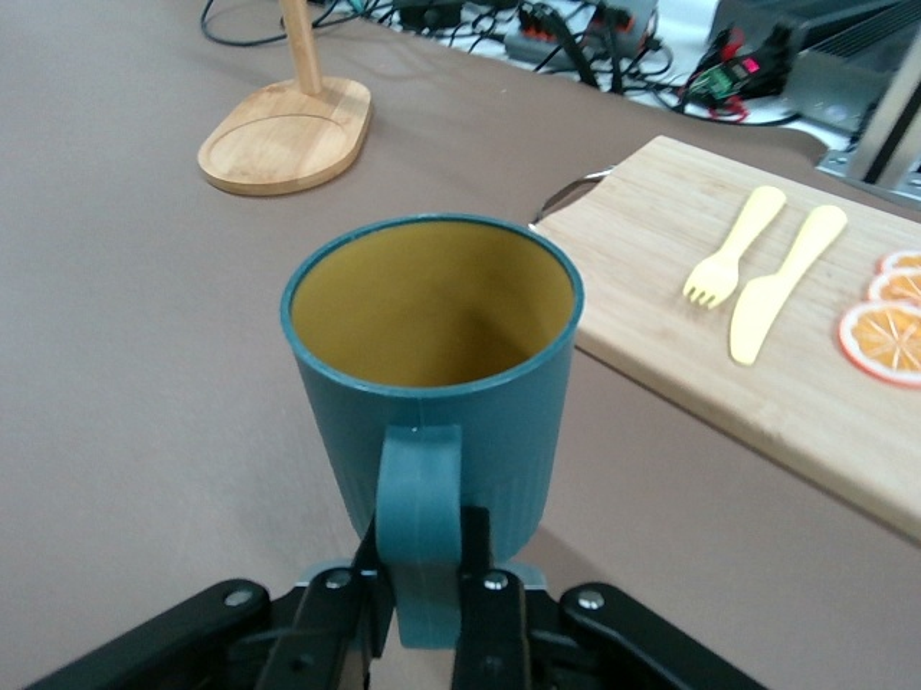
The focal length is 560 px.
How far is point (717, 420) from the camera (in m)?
0.287
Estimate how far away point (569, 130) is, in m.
0.518
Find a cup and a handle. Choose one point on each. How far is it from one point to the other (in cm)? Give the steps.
Cup: pixel (432, 374), depth ~ 20.5 cm
Handle: pixel (420, 489), depth ~ 11.5 cm
Offset across the image ~ 2.0 cm
Depth offset = 20.5 - 11.5 = 9.0 cm
Distance = sqrt(offset across the image**2 + depth offset**2) = sqrt(2.0**2 + 9.0**2) = 9.2 cm
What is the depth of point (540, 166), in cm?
47.5
